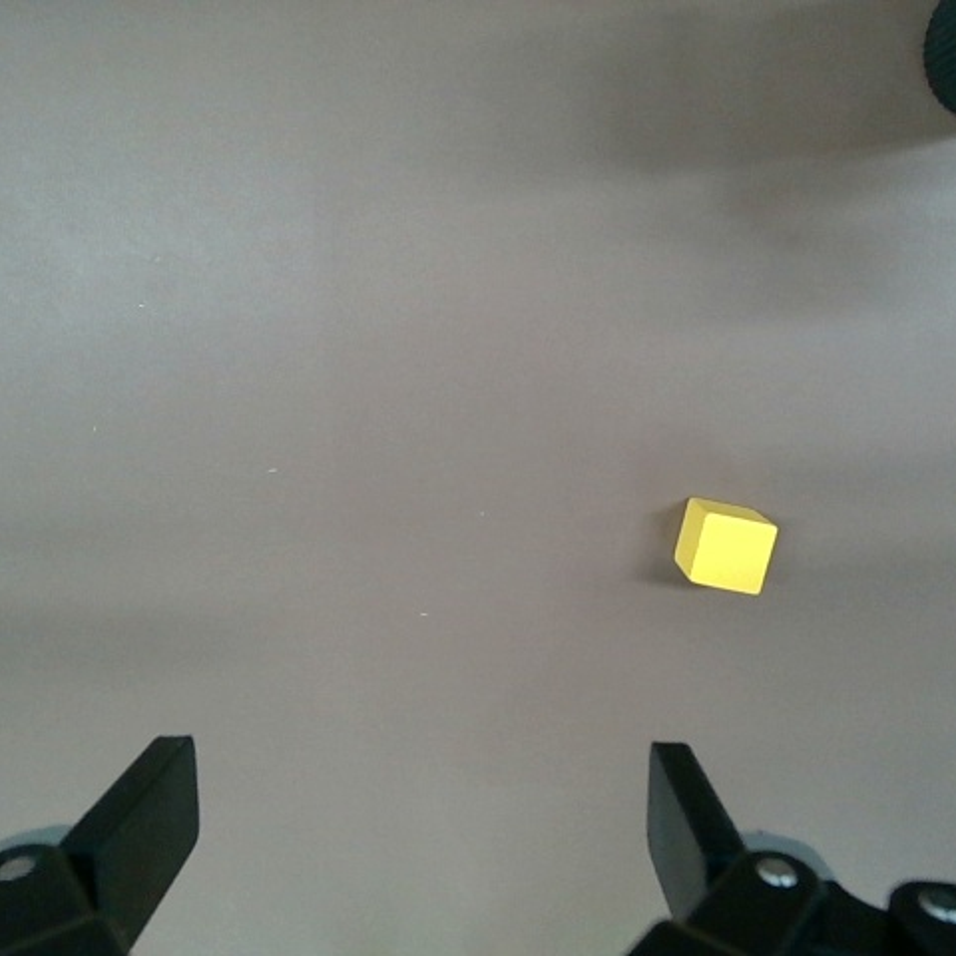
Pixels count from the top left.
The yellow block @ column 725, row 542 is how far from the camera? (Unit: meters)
0.511 m
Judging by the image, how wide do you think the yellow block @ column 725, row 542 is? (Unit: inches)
2.4 in
